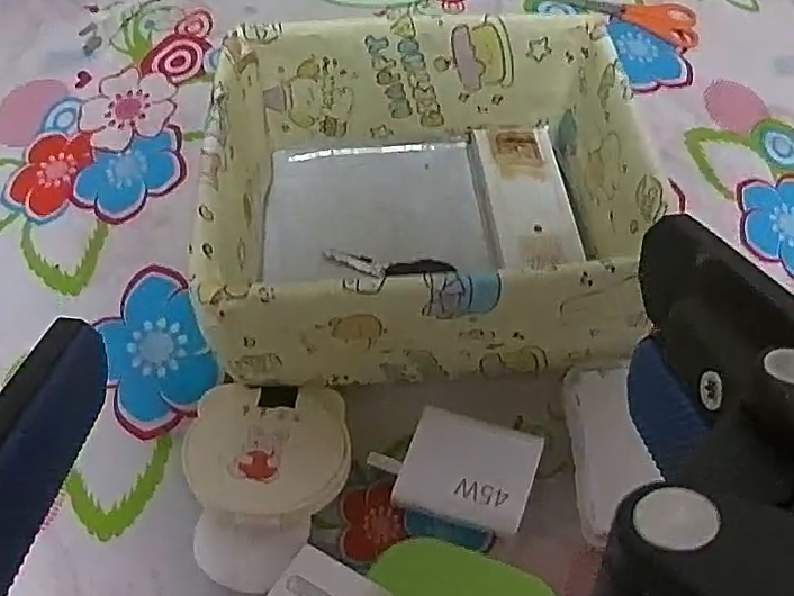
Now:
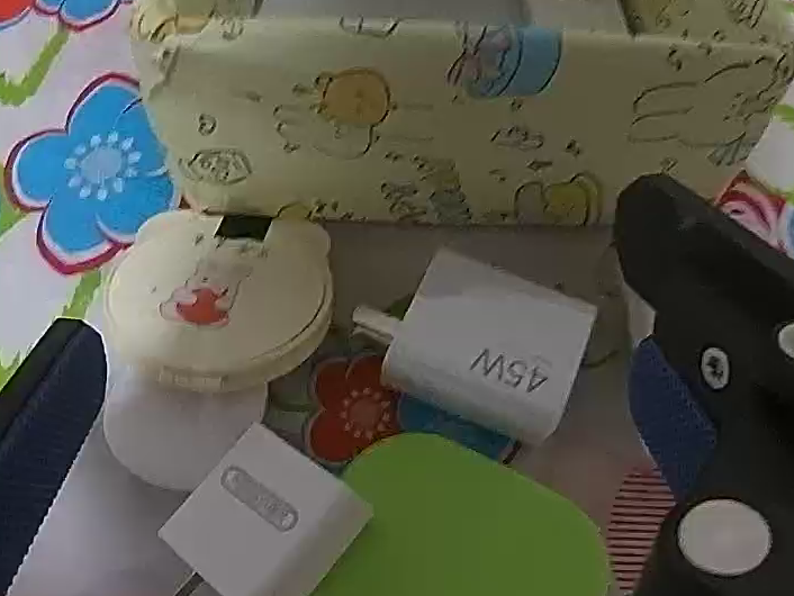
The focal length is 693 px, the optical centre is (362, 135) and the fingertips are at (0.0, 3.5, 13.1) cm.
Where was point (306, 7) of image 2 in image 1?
[304, 206]
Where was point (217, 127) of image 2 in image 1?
[257, 343]
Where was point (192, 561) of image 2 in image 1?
out of view
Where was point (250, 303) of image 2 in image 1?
[292, 459]
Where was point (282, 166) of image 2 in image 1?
[306, 360]
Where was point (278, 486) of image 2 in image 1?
[327, 586]
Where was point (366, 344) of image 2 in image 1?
[377, 474]
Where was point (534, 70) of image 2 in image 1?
[483, 301]
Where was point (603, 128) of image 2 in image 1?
[539, 322]
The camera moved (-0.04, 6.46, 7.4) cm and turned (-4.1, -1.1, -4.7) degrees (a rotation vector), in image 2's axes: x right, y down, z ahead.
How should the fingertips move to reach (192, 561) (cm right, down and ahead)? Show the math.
In image 1: out of view, so can't triangulate
Depth ≈ 15.6 cm
Right of the camera ≈ -4.6 cm
Down from the camera ≈ 11.4 cm
From the fingertips = (right, down, depth) − fingertips = (-4.6, 11.4, 15.6) − (0.0, 3.5, 13.1) = (-4.6, 7.9, 2.5) cm
Between the fingers? no
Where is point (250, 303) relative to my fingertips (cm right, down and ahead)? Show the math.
In image 1: (292, 459)
Lens distortion: too large to triangulate
Depth ≈ 20.8 cm
Right of the camera ≈ -3.5 cm
Down from the camera ≈ 5.2 cm
From the fingertips = (right, down, depth) − fingertips = (-3.5, 5.2, 20.8) − (0.0, 3.5, 13.1) = (-3.5, 1.7, 7.7) cm
Between the fingers? no
